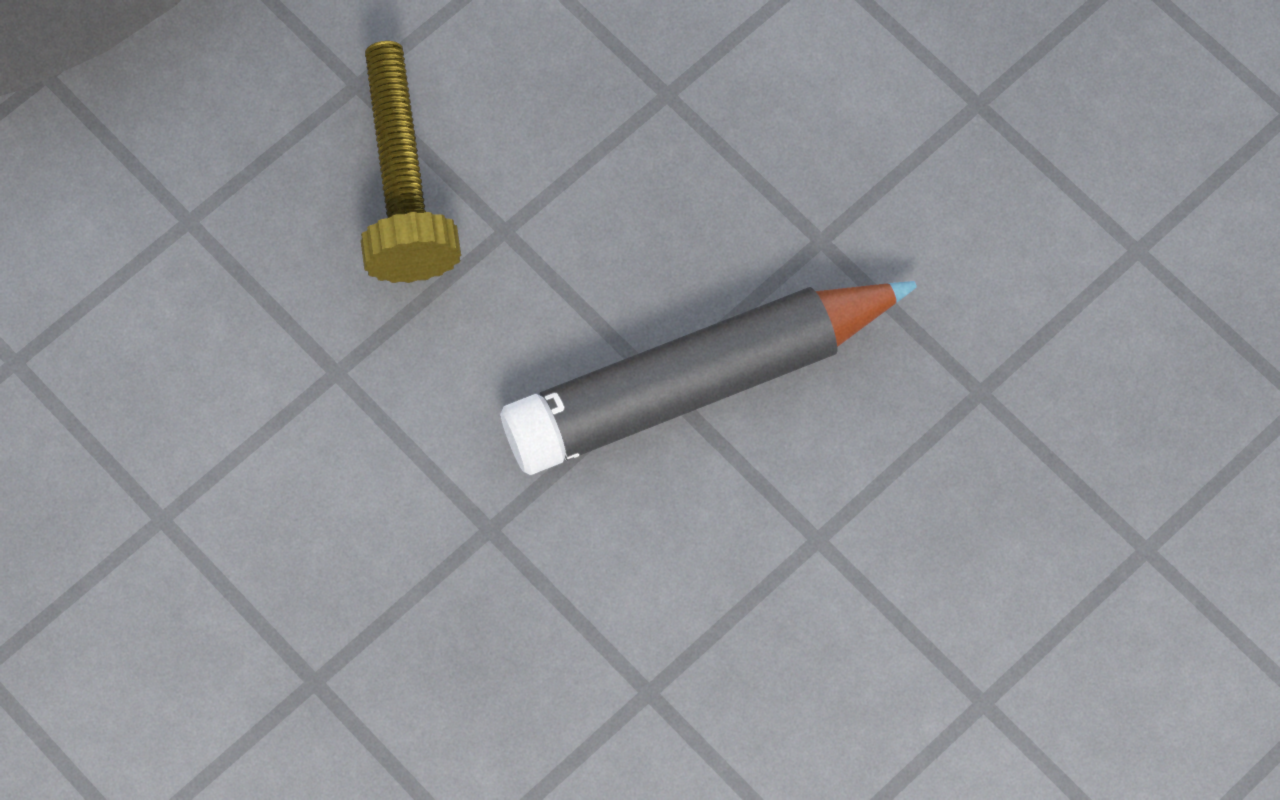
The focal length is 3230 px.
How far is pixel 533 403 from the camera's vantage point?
0.618m

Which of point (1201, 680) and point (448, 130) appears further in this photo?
point (448, 130)

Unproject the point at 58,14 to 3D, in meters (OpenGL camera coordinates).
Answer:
(-0.116, 0.077, -0.647)

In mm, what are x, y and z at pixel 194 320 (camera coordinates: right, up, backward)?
(-88, 16, -639)

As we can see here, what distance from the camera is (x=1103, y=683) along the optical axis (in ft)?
2.009

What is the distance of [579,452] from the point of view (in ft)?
2.037

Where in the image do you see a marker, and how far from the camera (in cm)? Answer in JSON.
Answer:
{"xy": [690, 372], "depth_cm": 62.0}

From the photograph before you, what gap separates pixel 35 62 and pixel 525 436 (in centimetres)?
12.5

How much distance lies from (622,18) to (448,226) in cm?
6.5

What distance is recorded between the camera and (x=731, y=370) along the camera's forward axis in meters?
0.622

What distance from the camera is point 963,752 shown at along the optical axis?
1.992 feet

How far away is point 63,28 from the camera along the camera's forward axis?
0.645m

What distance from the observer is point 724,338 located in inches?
24.52

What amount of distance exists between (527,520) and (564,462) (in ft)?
0.045

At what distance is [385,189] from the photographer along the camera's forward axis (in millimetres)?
638

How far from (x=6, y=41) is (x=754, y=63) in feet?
0.494
